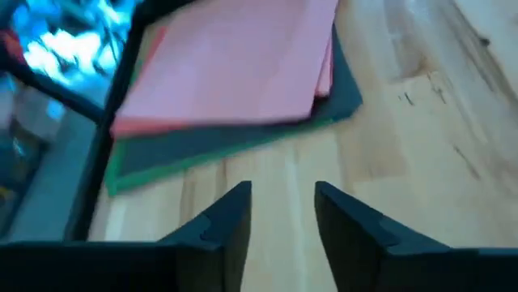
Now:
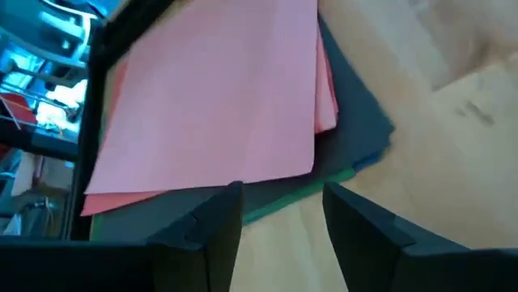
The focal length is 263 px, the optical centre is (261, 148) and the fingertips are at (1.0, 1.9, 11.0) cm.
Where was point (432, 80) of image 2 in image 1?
[389, 78]
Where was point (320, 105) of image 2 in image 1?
[321, 80]
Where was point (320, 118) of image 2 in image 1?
[319, 87]
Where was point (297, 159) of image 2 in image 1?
[298, 108]
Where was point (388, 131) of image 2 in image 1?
[359, 103]
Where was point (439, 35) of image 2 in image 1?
[400, 54]
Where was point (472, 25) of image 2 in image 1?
[418, 52]
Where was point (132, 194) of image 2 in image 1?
[159, 119]
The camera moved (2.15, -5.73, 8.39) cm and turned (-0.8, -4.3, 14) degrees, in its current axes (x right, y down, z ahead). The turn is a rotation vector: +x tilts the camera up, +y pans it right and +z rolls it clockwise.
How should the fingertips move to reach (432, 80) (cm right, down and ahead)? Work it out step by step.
In image 1: (389, 78)
Lens distortion: small
Without the rotation = (389, 78) rotated by (0.8, 4.3, -14) degrees = (392, 39)
Disparity in y = 39 − 80 = -41 px
Pixels from centre = 39 − 148 = -109 px
Depth = (focal length × move down − pixels from centre × move ahead) / disparity = (263 × (-5.73) − (-109) × 8.39) / (-41) = (-1506.99 − (-914.51)) / (-41) = -592.48 / (-41) = 14.5 cm
Right of the camera ≈ 9.6 cm
Down from the camera ≈ -3.8 cm
Offset = (right, down, depth) − fingertips = (9.6, -3.8, 14.5) − (1.0, 1.9, 11.0) = (8.6, -5.7, 3.5) cm
Would the fingertips close on that exact spot? no
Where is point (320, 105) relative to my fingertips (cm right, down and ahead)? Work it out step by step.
In image 1: (321, 80)
Lens distortion: small
Without the rotation = (321, 80) rotated by (0.8, 4.3, -14) degrees = (323, 60)
Disparity in y = 60 − 105 = -45 px
Pixels from centre = 60 − 148 = -88 px
Depth = (focal length × move down − pixels from centre × move ahead) / disparity = (263 × (-5.73) − (-88) × 8.39) / (-45) = (-1506.99 − (-738.32)) / (-45) = -768.67 / (-45) = 17.1 cm
Right of the camera = (x − centre x) × depth / focal length = (320 − 261) × 17.1 / 263 = 3.8 cm
Down from the camera = (y − centre y) × depth / focal length = (105 − 148) × 17.1 / 263 = -2.8 cm
Offset = (right, down, depth) − fingertips = (3.8, -2.8, 17.1) − (1.0, 1.9, 11.0) = (2.8, -4.7, 6.1) cm
Would the fingertips close on that exact spot? no
